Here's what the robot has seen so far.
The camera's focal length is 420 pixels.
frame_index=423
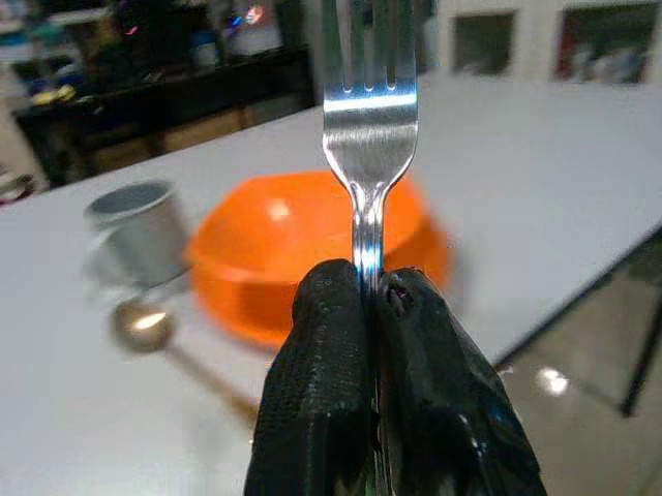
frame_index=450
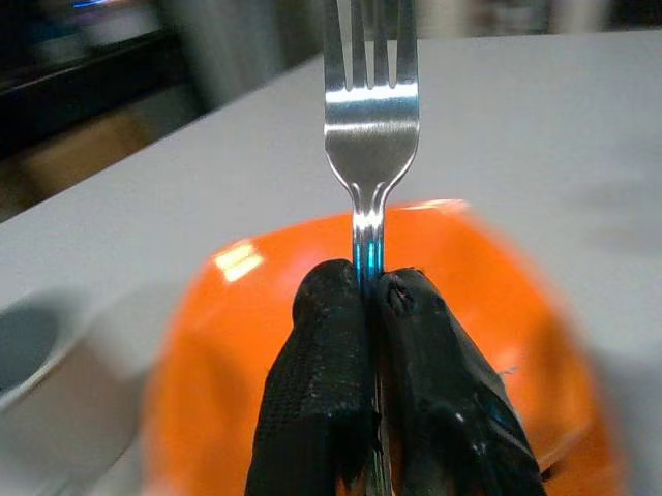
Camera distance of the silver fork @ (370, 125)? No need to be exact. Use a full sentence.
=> In camera coordinates, the silver fork @ (370, 125) has a depth of 11 centimeters.
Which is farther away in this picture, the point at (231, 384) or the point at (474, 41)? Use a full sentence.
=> Given the point at (231, 384) and the point at (474, 41), the farther one from the lens is the point at (474, 41).
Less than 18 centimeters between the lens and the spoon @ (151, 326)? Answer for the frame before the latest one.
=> No
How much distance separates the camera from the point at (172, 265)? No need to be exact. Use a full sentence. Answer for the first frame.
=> The point at (172, 265) is at a depth of 39 centimeters.
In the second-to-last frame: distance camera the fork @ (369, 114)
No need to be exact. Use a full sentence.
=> The depth of the fork @ (369, 114) is 11 centimeters.
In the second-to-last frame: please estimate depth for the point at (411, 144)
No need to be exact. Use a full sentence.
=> The point at (411, 144) has a depth from the camera of 11 centimeters.
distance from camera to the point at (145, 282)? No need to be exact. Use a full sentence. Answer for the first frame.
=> The depth at the point at (145, 282) is 39 centimeters.
